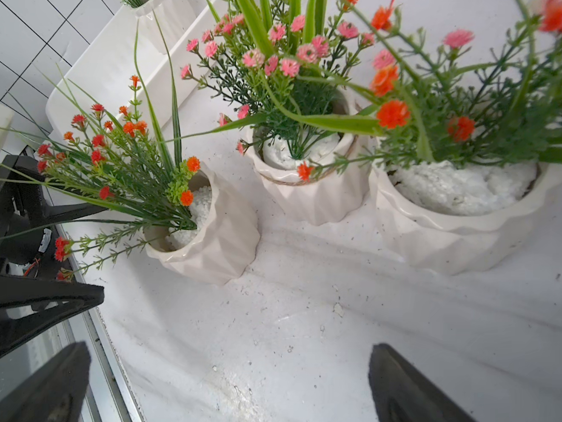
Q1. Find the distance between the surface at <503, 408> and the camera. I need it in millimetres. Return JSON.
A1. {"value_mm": 194}

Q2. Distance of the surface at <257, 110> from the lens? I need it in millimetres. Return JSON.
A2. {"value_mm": 182}

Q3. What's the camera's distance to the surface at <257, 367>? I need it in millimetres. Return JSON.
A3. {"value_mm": 238}

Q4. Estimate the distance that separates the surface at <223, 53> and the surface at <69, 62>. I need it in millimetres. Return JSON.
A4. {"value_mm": 589}

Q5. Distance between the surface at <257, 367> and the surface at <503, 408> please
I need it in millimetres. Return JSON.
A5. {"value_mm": 151}

